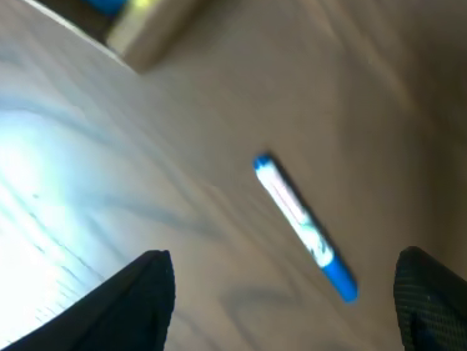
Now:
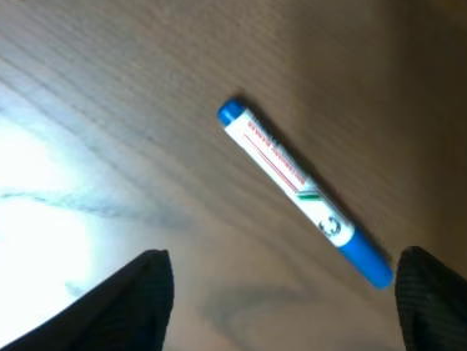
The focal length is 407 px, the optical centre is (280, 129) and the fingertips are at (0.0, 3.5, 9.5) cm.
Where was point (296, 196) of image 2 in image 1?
[297, 226]
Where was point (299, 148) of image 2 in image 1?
[303, 193]
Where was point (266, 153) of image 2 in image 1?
[281, 193]
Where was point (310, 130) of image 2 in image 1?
[313, 183]
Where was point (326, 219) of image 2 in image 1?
[316, 245]
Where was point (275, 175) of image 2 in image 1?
[285, 209]
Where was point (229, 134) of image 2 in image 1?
[257, 176]
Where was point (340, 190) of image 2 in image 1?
[327, 226]
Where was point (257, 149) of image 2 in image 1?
[275, 189]
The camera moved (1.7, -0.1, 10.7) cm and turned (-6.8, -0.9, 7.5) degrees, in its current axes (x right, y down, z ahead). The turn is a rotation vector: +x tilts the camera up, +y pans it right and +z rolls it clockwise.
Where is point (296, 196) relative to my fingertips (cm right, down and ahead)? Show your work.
In image 1: (297, 226)
Lens distortion: small
Corrected for the turn = (297, 226) rotated by (6.8, 0.9, -7.5) degrees = (312, 173)
Disparity in y = 173 - 196 = -23 px
Pixels from centre = 173 - 129 = 44 px
Depth = (focal length × move down - pixels from centre × move ahead) / disparity = (407 × (-0.1) - 44 × 10.7) / (-23) = (-40.7 - 470.8) / (-23) = -511.5 / (-23) = 22.2 cm
Right of the camera = (x - centre x) × depth / focal length = (296 - 280) × 22.2 / 407 = 0.9 cm
Down from the camera = (y - centre y) × depth / focal length = (196 - 129) × 22.2 / 407 = 3.7 cm
Offset = (right, down, depth) - fingertips = (0.9, 3.7, 22.2) - (0.0, 3.5, 9.5) = (0.9, 0.2, 12.7) cm
Between the fingers? no
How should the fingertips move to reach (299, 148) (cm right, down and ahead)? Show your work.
In image 1: (303, 193)
Lens distortion: small
Corrected for the turn = (303, 193) rotated by (6.8, 0.9, -7.5) degrees = (314, 140)
Disparity in x = 314 - 299 = 15 px
Pixels from centre = 314 - 280 = 34 px
Depth = (focal length × move right - pixels from centre × move ahead) / disparity = (407 × 1.7 - 34 × 10.7) / 15 = (691.9 - 363.8) / 15 = 328.1 / 15 = 21.9 cm
Right of the camera = (x - centre x) × depth / focal length = (299 - 280) × 21.9 / 407 = 1.0 cm
Down from the camera = (y - centre y) × depth / focal length = (148 - 129) × 21.9 / 407 = 1.0 cm
Offset = (right, down, depth) - fingertips = (1.0, 1.0, 21.9) - (0.0, 3.5, 9.5) = (1.0, -2.5, 12.4) cm
Between the fingers? no
